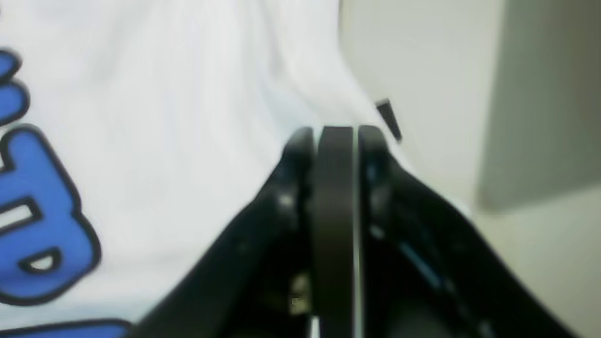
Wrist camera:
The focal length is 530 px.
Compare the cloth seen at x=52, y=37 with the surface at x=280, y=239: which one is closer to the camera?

surface at x=280, y=239

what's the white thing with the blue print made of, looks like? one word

fabric

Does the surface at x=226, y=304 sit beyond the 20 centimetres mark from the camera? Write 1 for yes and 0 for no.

0

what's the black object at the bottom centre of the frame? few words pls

robot gripper fingers

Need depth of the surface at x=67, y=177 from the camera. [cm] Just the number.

23.2

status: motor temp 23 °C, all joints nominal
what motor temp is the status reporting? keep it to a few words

23 °C

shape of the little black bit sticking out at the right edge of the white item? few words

small thin rectangle

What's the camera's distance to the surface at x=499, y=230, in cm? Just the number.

22.4

